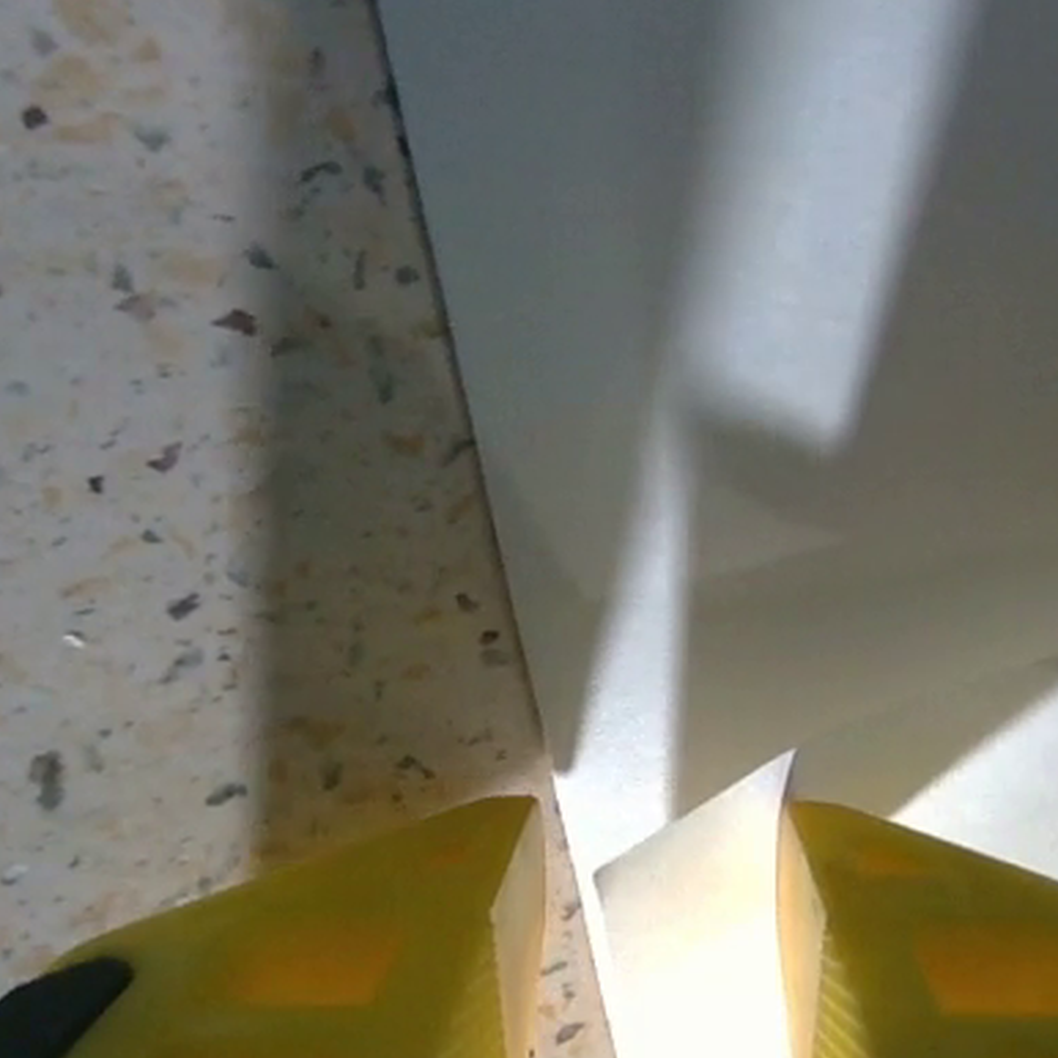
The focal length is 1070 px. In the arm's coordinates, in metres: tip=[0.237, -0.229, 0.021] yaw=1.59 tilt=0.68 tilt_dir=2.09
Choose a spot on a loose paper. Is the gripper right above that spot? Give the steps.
Loose paper: at (919, 223)
Spot straight below the gripper: (589, 806)
Error right in the picture ≈ 0.040 m
Error up in the picture ≈ 0.056 m
Picture right, in the arm's axes = (cos(yaw), sin(yaw)) = (cos(1.59), sin(1.59)) = (-0.019, 1.000)
Picture up, in the arm's axes = (-sin(yaw), cos(yaw)) = (-1.000, -0.019)
Move = error right × picture right + error up × picture up = 0.040 × (-0.019, 1.000) + 0.056 × (-1.000, -0.019) = (-0.057, 0.039) m
Target = tip + move = (0.237, -0.229) + (-0.057, 0.039) = (0.180, -0.190) m
Distance to move = √((-0.057)² + 0.039²) = 0.069 m
Lined up (within 0.02 m)? 0.069 ≥ 0.02, so no
